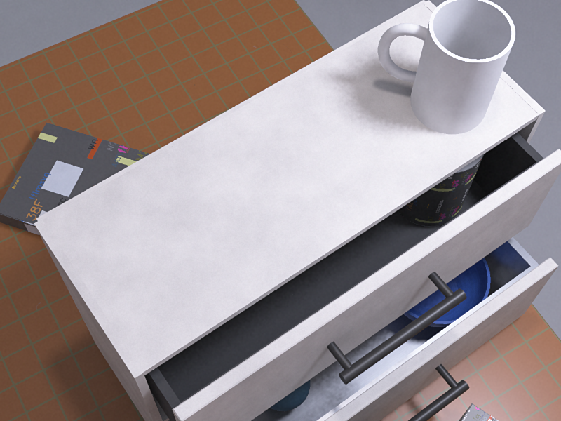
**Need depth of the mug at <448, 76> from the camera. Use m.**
0.667 m.

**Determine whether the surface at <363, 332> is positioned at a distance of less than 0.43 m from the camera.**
No.

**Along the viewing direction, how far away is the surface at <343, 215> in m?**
0.689 m.

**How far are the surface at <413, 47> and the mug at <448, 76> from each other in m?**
0.119 m.

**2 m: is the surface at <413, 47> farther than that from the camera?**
No.

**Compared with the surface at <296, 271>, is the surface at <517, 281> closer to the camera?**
No.

